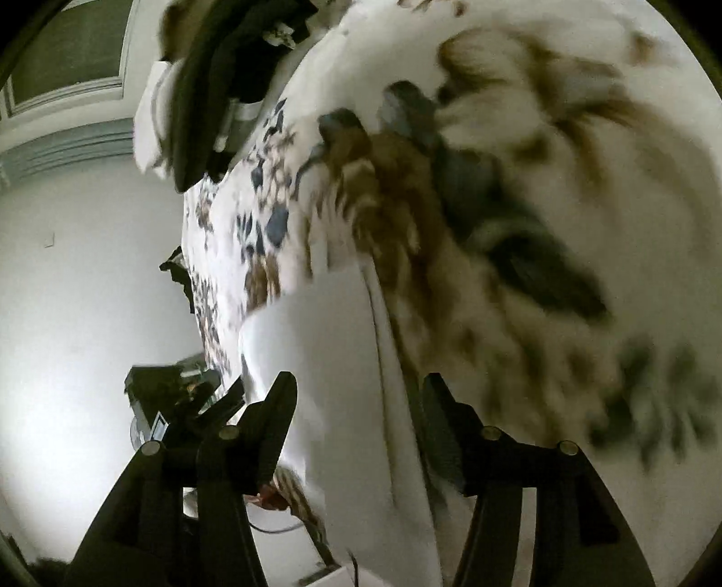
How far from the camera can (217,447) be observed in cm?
6.2

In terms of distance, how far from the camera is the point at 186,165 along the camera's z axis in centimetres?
25.5

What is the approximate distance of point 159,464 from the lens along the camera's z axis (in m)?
0.052

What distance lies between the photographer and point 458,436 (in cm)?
7.0

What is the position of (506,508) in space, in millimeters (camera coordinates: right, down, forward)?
(34, 50, 43)

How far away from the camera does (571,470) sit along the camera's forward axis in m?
0.049

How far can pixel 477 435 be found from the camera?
2.74 inches

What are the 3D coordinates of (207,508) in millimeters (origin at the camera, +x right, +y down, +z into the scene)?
(-35, 49, 41)

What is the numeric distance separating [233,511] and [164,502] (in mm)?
26

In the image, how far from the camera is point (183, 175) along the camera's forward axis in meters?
0.267

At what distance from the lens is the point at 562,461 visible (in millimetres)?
53

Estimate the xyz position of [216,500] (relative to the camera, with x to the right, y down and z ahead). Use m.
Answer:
(-0.034, 0.048, 0.044)

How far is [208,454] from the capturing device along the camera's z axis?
5.9 cm
